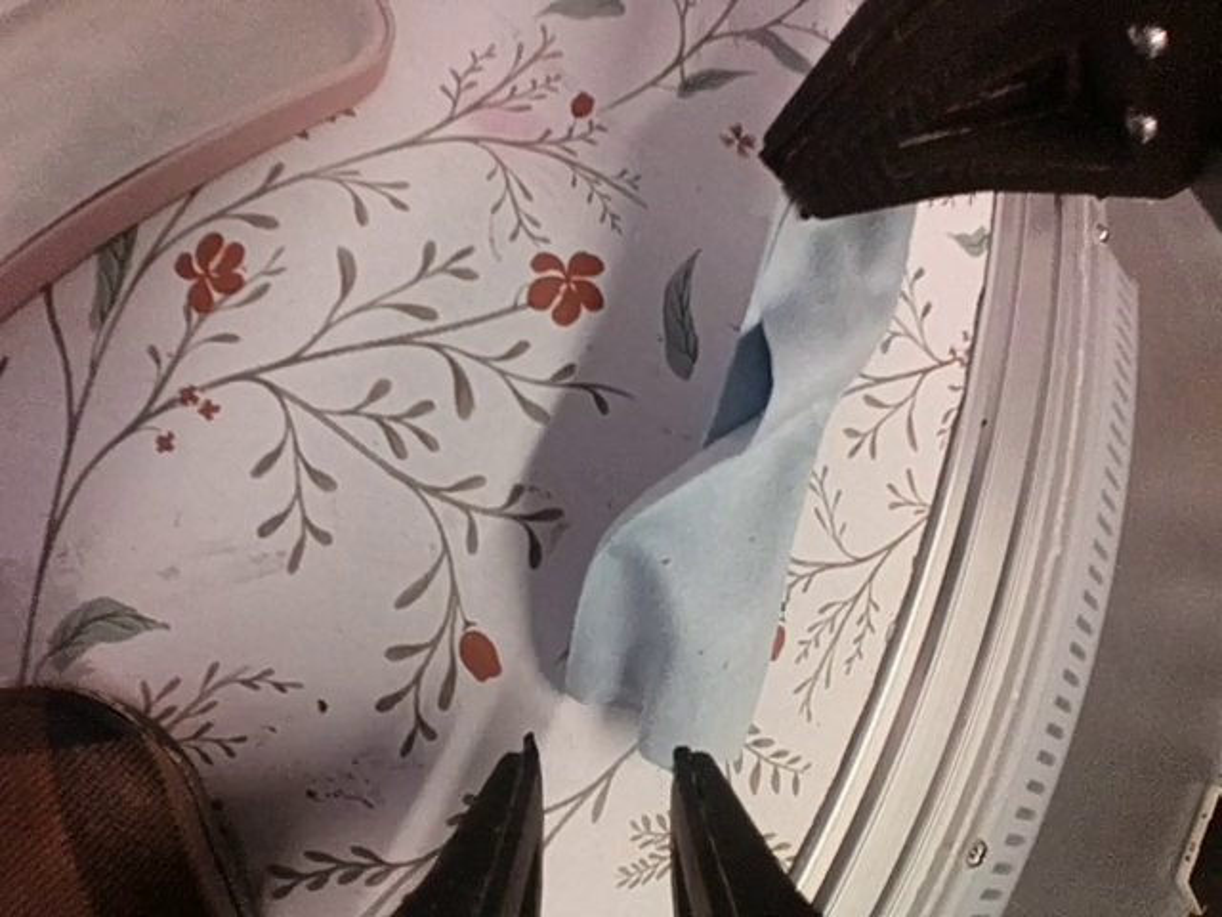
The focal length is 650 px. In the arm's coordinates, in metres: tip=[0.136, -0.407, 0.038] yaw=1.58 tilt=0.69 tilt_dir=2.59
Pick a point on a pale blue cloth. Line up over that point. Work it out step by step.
Pale blue cloth: at (684, 581)
Going straight down, the gripper lands at: (542, 724)
Offset right in the picture ~ 0.019 m
Offset up in the picture ~ 0.030 m
Picture right, in the arm's axes = (cos(yaw), sin(yaw)) = (cos(1.58), sin(1.58)) = (-0.009, 1.000)
Picture up, in the arm's axes = (-sin(yaw), cos(yaw)) = (-1.000, -0.009)
Move = offset right * picture right + offset up * picture up = 0.019 * (-0.009, 1.000) + 0.030 * (-1.000, -0.009) = (-0.030, 0.019) m
Target = tip + move = (0.136, -0.407) + (-0.030, 0.019) = (0.106, -0.388) m
Distance to move = sqrt((-0.030)**2 + 0.019**2) = 0.036 m
Lined up before moving (within 0.02 m)? 0.036 >= 0.02, so no
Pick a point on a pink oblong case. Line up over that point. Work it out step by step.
Pink oblong case: at (134, 100)
Going straight down, the gripper lands at: (542, 724)
Offset right in the picture ~ -0.095 m
Offset up in the picture ~ 0.125 m
Picture right, in the arm's axes = (cos(yaw), sin(yaw)) = (cos(1.58), sin(1.58)) = (-0.009, 1.000)
Picture up, in the arm's axes = (-sin(yaw), cos(yaw)) = (-1.000, -0.009)
Move = offset right * picture right + offset up * picture up = -0.095 * (-0.009, 1.000) + 0.125 * (-1.000, -0.009) = (-0.124, -0.096) m
Target = tip + move = (0.136, -0.407) + (-0.124, -0.096) = (0.012, -0.503) m
Distance to move = sqrt((-0.124)**2 + (-0.096)**2) = 0.157 m
Lined up before moving (within 0.02 m)? 0.157 >= 0.02, so no
